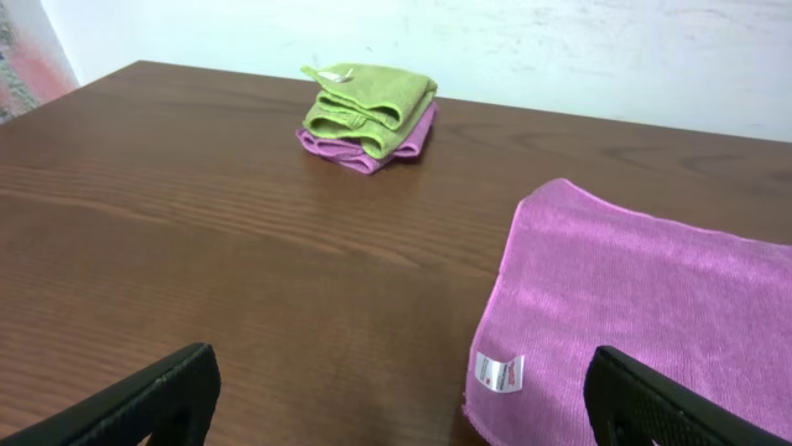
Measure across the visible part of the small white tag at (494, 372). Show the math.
Physical size ≈ 3.0 cm
Edge pixels: (475, 371), (521, 374)
Size in pixels = sqrt((521 - 475)^2 + (374 - 371)^2) = 46 px
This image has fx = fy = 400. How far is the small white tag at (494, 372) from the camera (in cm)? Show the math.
Distance from the camera = focal length * physical size / size in pixels = 400 * 3.0 / 46 = 26.1 cm
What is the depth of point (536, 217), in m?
0.39
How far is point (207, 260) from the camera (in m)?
0.33
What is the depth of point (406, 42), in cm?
59.5
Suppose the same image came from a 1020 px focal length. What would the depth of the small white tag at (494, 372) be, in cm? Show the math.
Distance from the camera = focal length * physical size / size in pixels = 1020 * 3.0 / 46 = 66.5 cm
